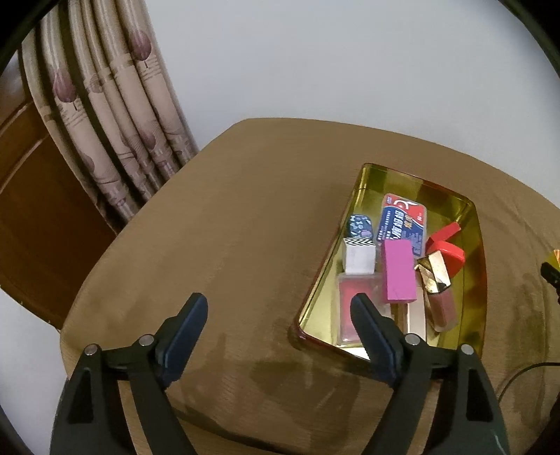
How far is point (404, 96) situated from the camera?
0.369 metres

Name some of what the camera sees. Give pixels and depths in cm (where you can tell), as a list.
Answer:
- black cable (518, 374)
- white box (360, 257): 20.4 cm
- lip gloss (439, 301): 16.6 cm
- gold tin tray (476, 224)
- magenta block (399, 271): 17.8 cm
- wooden panel (35, 217)

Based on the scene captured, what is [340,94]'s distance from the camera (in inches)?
17.50

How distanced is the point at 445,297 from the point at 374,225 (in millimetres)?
132

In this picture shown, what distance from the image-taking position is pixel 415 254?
0.195 meters

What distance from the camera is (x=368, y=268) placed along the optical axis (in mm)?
204

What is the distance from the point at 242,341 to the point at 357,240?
0.518ft

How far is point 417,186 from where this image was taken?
0.257 m

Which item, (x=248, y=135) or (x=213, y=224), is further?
(x=248, y=135)

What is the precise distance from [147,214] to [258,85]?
45.8cm

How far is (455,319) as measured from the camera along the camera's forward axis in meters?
0.156

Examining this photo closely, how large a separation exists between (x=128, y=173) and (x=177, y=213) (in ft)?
1.592

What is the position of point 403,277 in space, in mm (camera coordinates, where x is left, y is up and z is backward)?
(-115, -38, -174)

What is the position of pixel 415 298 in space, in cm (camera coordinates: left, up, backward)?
(-12.4, -5.6, -16.2)

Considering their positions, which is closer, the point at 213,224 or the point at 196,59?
the point at 213,224

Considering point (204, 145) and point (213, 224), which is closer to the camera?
point (213, 224)

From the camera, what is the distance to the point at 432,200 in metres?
0.255

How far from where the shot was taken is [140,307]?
0.234m
